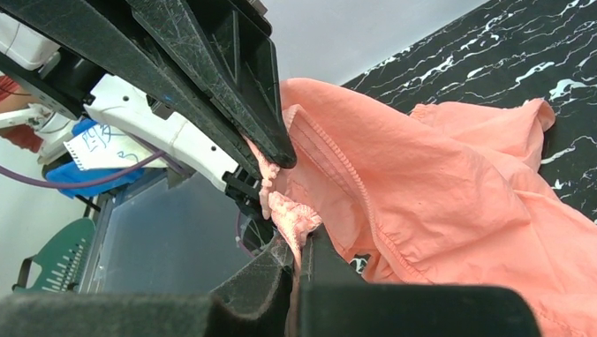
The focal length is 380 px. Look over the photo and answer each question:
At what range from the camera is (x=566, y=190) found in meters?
0.396

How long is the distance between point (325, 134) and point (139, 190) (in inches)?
31.89

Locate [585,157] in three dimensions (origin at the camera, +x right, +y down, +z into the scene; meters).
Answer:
(0.321, -0.013, 0.405)

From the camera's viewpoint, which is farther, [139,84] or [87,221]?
[87,221]

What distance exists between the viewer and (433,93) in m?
0.591

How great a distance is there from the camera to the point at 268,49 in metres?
0.186

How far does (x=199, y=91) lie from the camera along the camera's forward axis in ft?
0.485

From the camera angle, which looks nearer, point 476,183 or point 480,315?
point 480,315

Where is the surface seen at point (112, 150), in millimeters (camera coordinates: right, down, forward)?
(-374, -36, 797)

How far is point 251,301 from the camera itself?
0.073 meters

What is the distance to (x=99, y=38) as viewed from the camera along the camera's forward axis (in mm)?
144

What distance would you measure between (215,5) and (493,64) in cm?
51.4

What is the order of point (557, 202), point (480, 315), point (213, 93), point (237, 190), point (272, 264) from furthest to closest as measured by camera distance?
1. point (237, 190)
2. point (557, 202)
3. point (213, 93)
4. point (272, 264)
5. point (480, 315)

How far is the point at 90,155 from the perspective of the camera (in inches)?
30.98

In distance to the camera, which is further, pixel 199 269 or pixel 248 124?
pixel 199 269

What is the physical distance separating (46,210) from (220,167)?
228.1 centimetres

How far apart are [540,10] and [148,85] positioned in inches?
25.17

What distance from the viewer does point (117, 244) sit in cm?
84.9

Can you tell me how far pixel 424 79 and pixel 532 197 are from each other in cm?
31.4

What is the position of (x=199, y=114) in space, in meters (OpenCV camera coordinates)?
(-0.037, -0.020, 0.145)

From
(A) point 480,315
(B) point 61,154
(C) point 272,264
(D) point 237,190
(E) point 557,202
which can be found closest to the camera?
(A) point 480,315

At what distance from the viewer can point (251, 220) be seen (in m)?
0.639

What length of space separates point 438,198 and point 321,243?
24.1cm
